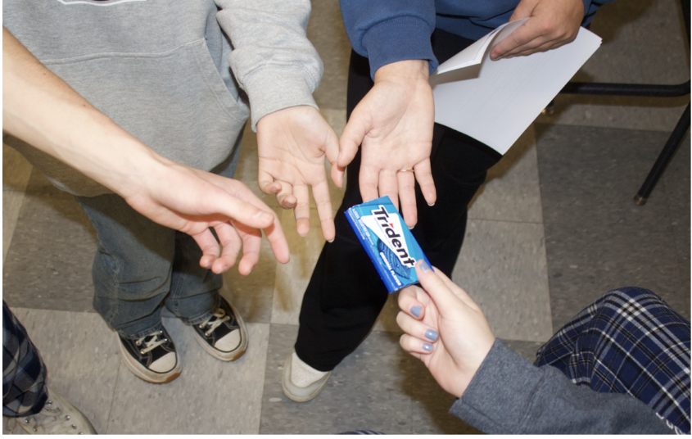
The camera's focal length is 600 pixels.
> The beige shoe at (56, 418) — depth? (in meters) Return JSON.
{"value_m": 1.17}
> Let me check the distance from the beige shoe at (56, 418) to the black and white sneaker at (223, 333). (in meters) Return JSON.
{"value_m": 0.35}
> Camera-to-black and white sneaker at (223, 333) range? (in meters) Return JSON.
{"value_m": 1.27}
> Please give distance of point (567, 223) from point (651, 280). (in meters) Return JSON.
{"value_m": 0.22}
> Find the depth of point (371, 24). (in meters) Return JSON.
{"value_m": 0.89}
> Compare the depth of point (651, 280) and point (648, 107); which is closer to the camera? Return JSON.
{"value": "point (651, 280)"}
> Give the depth of point (567, 223) relative to the camera. (in meters) Return JSON.
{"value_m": 1.45}
